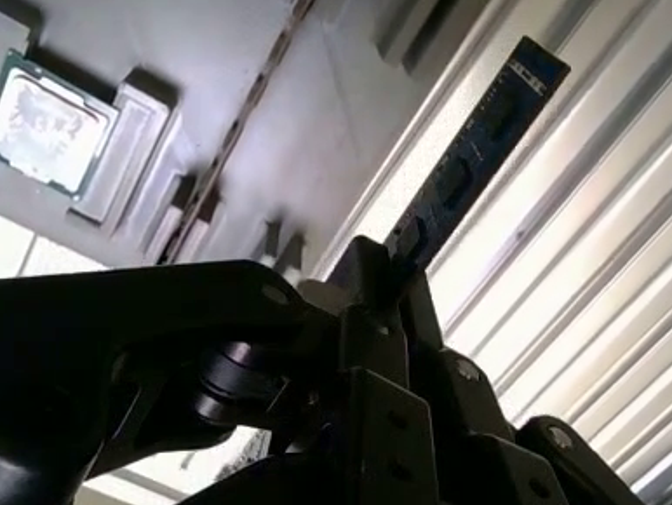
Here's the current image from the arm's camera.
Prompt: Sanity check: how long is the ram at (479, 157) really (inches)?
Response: Approximately 2.0 inches

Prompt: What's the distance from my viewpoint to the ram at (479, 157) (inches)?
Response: Approximately 5.0 inches

